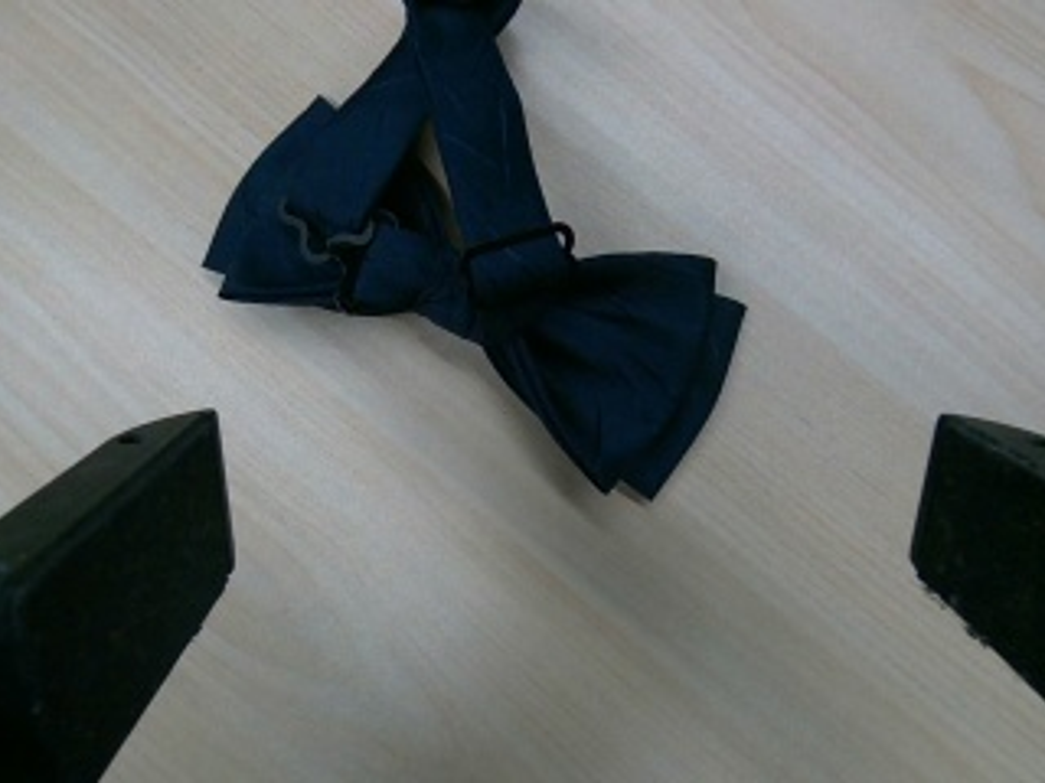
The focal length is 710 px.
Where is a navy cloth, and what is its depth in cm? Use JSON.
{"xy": [609, 331], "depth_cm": 14.8}
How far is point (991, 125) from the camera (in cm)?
16.0
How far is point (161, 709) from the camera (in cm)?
16.6
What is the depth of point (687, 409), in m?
0.155
